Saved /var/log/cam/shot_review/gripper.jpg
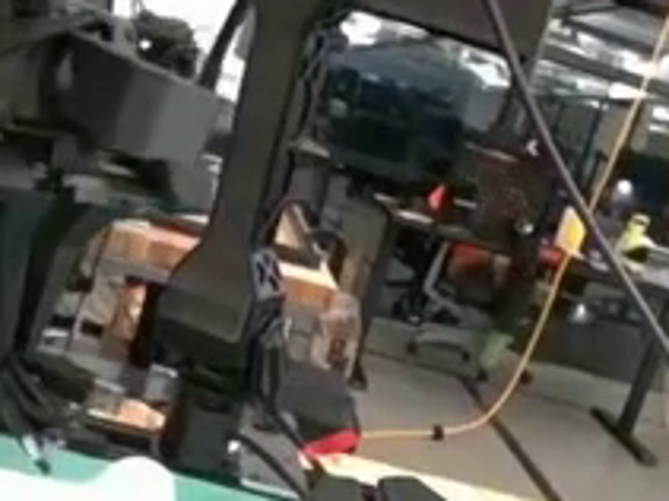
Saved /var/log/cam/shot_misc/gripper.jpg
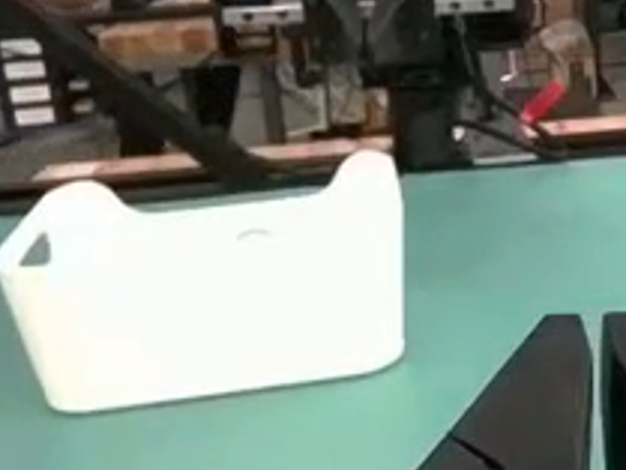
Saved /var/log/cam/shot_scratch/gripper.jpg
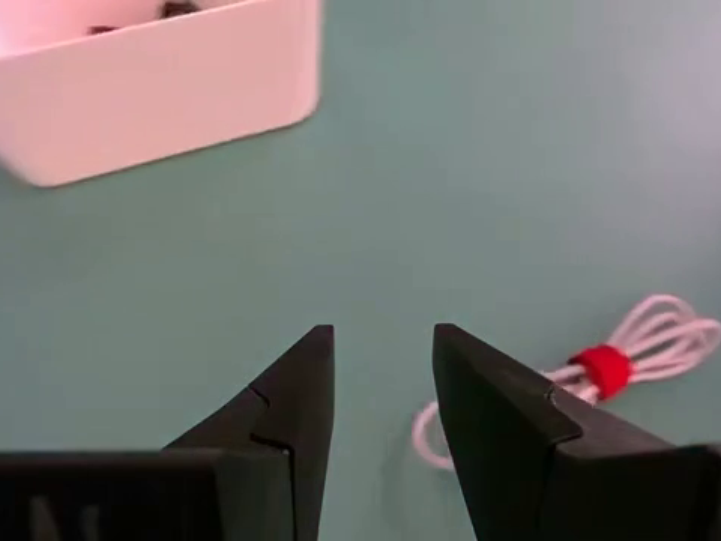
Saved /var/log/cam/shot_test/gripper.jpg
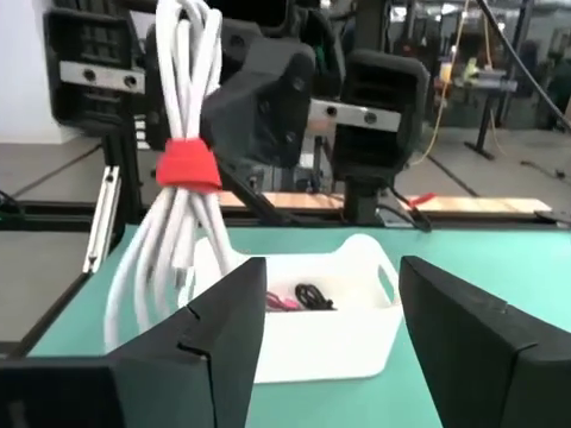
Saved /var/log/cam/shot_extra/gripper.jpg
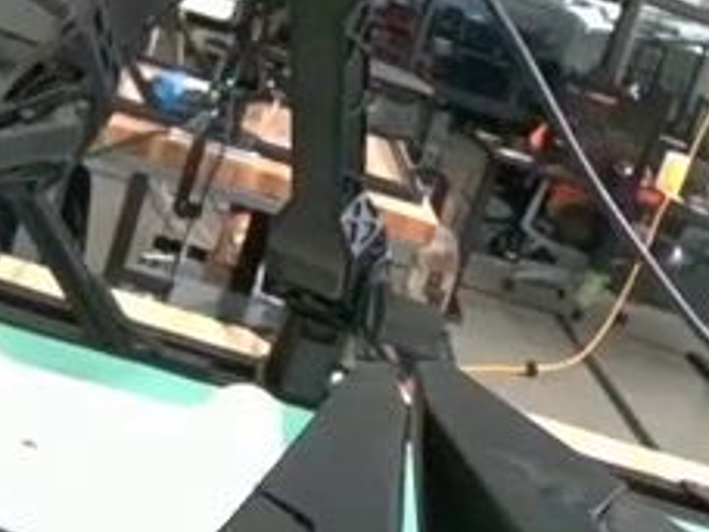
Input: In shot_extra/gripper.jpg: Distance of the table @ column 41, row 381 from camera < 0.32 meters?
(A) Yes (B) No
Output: (B) No
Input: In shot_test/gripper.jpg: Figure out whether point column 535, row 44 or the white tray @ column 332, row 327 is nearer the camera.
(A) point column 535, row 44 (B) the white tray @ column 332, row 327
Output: (B) the white tray @ column 332, row 327
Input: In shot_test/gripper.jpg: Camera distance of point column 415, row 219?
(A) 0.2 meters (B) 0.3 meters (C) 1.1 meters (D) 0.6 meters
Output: (D) 0.6 meters
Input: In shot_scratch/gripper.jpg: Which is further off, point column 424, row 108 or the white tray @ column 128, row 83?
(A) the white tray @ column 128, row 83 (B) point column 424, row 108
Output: (B) point column 424, row 108
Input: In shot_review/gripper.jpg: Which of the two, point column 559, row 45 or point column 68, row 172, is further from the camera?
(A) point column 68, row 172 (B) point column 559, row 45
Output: (B) point column 559, row 45
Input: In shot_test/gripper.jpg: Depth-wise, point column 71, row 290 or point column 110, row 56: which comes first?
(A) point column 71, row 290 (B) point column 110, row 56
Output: (B) point column 110, row 56
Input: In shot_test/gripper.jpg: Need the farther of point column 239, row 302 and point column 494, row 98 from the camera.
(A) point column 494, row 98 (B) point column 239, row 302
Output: (A) point column 494, row 98
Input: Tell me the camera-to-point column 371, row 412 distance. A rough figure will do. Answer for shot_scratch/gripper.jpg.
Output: 0.2 meters
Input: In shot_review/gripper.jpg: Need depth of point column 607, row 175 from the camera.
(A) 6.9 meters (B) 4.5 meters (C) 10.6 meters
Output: (B) 4.5 meters
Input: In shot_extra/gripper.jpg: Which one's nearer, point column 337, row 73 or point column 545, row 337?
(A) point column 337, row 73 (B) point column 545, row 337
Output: (A) point column 337, row 73
